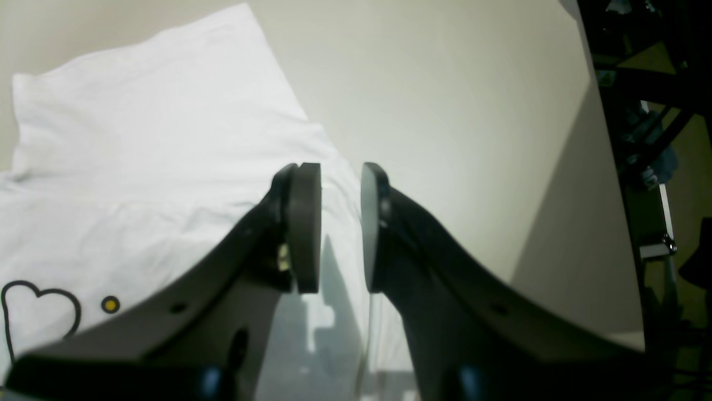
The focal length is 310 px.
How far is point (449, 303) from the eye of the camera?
62 millimetres

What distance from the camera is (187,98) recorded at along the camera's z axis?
216 mm

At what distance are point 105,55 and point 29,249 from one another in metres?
0.132

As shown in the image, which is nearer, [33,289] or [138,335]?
[138,335]

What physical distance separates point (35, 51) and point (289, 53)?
0.164 metres

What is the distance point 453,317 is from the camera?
61 millimetres

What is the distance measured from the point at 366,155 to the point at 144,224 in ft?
0.534

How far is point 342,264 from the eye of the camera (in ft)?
0.748

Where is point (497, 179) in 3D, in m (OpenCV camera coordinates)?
(0.131, -0.020, 0.284)

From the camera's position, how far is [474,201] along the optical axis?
0.272 meters

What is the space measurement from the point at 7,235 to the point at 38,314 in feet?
0.164

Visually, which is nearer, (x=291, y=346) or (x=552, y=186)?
(x=291, y=346)

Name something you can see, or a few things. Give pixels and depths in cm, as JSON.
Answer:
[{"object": "t-shirt", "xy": [139, 138], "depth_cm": 20.3}]

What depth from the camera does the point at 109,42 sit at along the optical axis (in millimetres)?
207

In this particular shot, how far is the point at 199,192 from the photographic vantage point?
208mm

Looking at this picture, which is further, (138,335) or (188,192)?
(188,192)

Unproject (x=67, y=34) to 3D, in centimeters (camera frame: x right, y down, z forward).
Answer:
(-19.4, -11.2, 20.0)

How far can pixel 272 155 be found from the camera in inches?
8.90
